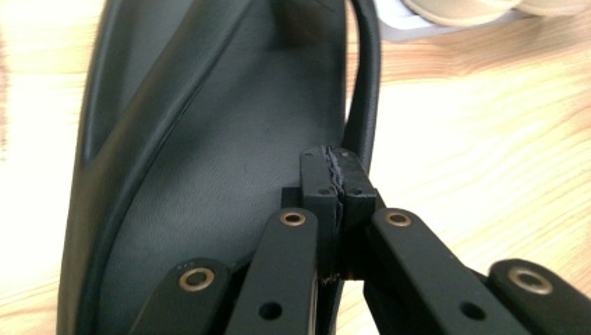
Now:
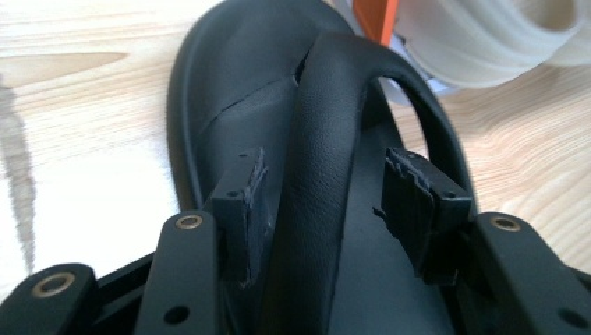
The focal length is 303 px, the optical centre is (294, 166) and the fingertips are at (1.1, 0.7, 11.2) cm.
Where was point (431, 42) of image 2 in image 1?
out of view
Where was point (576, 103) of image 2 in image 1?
[555, 59]
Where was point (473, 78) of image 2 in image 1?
[455, 13]
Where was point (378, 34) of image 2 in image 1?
out of view
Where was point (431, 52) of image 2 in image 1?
out of view
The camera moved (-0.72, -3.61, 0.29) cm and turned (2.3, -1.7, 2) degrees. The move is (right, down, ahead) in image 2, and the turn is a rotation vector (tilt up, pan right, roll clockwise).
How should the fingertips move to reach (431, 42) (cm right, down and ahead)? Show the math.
In image 1: out of view, so can't triangulate
Depth by eye: about 17.5 cm
Right of the camera = (x - centre x) * depth / focal length = (431 - 294) * 17.5 / 303 = 7.9 cm
Down from the camera = (y - centre y) * depth / focal length = (42 - 166) * 17.5 / 303 = -7.2 cm
Offset = (right, down, depth) - fingertips = (7.9, -7.2, 17.5) - (1.1, 0.7, 11.2) = (6.8, -7.9, 6.3) cm
Between the fingers? no
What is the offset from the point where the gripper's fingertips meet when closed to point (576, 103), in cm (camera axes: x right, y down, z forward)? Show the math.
In image 1: (555, 59)
Lens distortion: small
With the camera's turn undone = (555, 59) rotated by (-2.3, 1.7, -2) degrees = (563, 61)
Disparity in y = 61 - 103 = -42 px
Pixels from centre = 61 - 166 = -105 px
Depth = (focal length * move down - pixels from centre * move ahead) / disparity = (303 * (-3.61) - (-105) * 0.29) / (-42) = (-1093.83 - (-30.45)) / (-42) = -1063.38 / (-42) = 25.3 cm
Right of the camera: about 23.8 cm
Down from the camera: about -5.3 cm
Offset = (right, down, depth) - fingertips = (23.8, -5.3, 25.3) - (1.1, 0.7, 11.2) = (22.7, -6.0, 14.1) cm
Between the fingers? no
